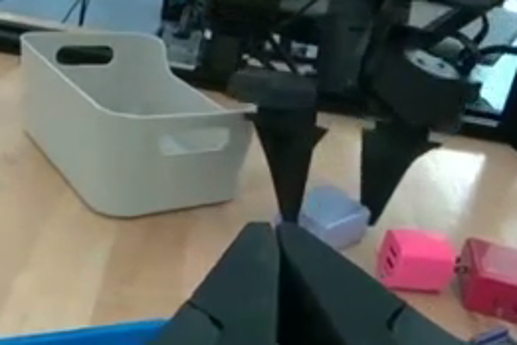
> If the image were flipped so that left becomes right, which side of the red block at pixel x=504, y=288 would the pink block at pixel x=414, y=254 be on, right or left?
Right.
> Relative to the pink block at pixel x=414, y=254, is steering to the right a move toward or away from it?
Toward.
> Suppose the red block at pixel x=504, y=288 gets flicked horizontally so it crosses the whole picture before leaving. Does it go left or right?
Left.
